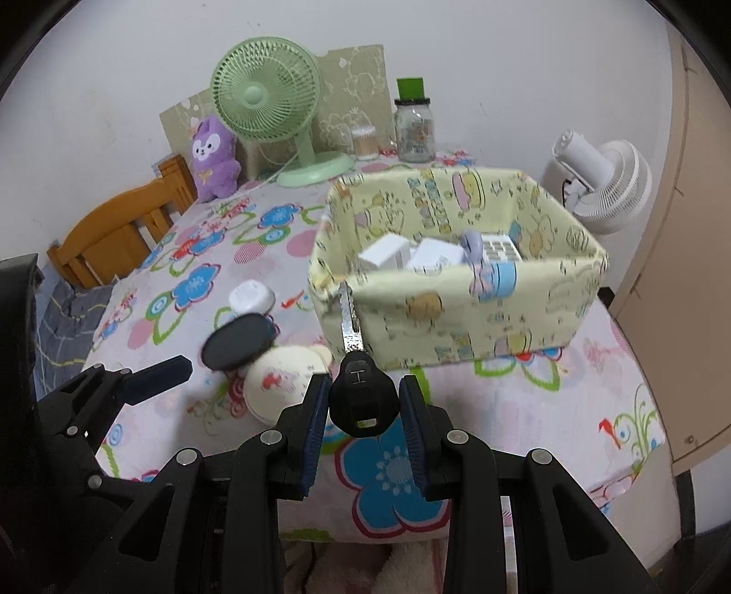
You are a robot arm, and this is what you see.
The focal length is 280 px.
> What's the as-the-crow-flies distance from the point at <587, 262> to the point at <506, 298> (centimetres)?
Straight line: 6.2 centimetres.
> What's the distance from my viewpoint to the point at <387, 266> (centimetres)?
Roughly 24.3 centimetres.
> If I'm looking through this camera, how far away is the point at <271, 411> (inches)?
The point at <271, 411> sits about 7.7 inches away.
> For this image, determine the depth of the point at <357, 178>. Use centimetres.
24.2 centimetres, roughly.
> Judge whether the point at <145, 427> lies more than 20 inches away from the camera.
No
